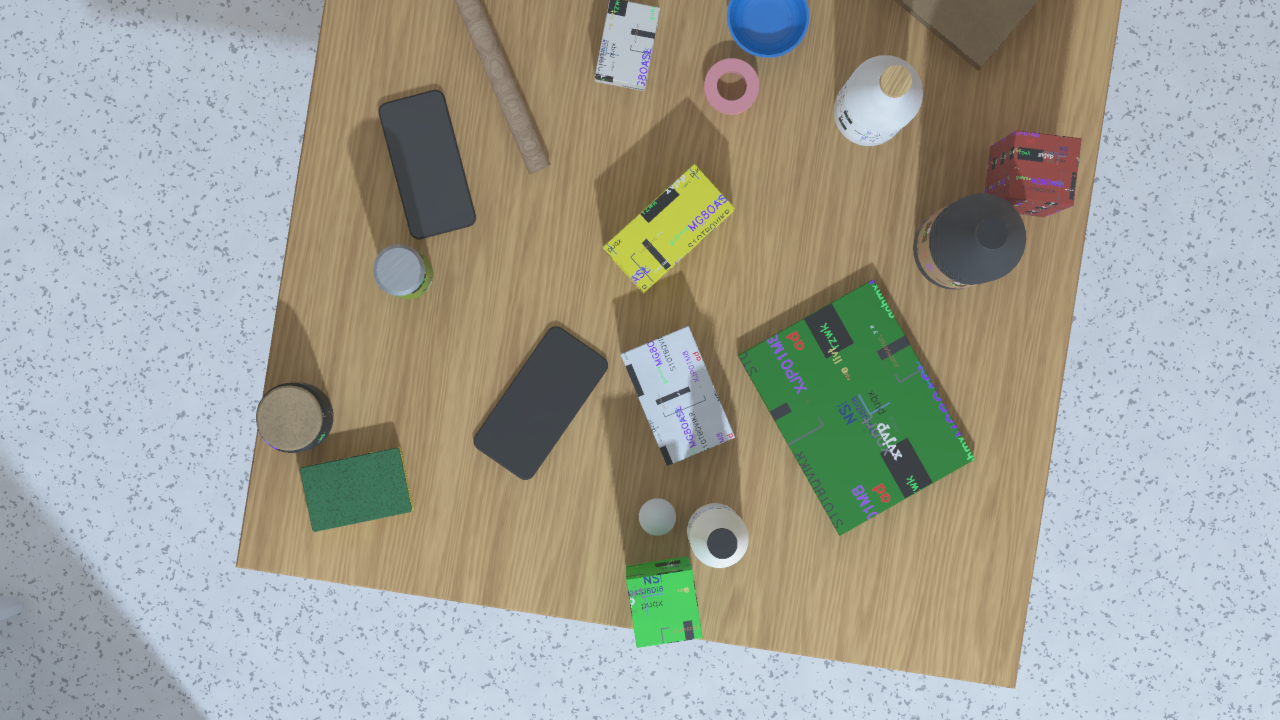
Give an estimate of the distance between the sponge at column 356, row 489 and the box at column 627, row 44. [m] 0.55m
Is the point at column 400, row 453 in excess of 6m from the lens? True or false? false
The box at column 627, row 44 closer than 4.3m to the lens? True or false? true
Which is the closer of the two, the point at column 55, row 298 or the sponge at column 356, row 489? the sponge at column 356, row 489
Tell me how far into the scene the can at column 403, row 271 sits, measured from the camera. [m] 2.83m
